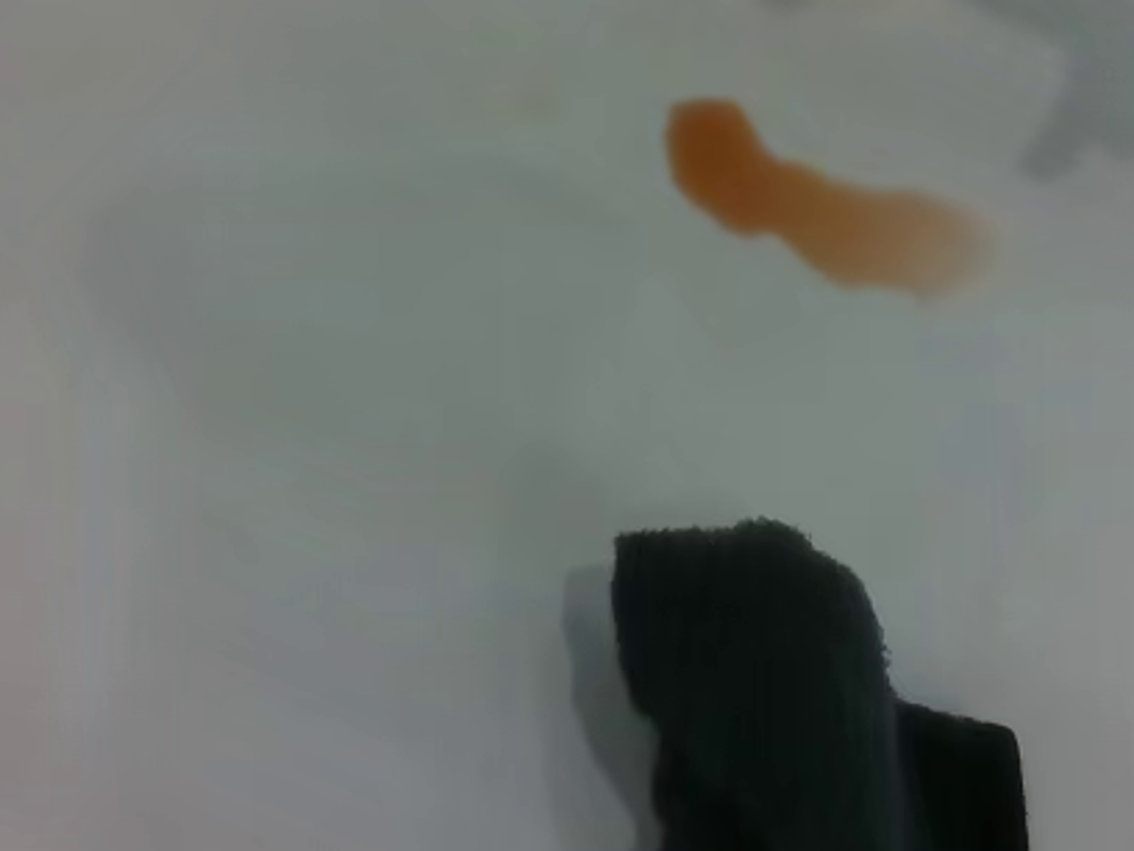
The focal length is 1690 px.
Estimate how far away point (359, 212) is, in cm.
33.6
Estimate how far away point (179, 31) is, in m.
0.354
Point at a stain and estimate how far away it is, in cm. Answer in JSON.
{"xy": [810, 209], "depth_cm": 36.3}
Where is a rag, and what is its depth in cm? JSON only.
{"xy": [810, 805], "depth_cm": 25.9}
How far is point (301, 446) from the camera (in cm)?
30.2
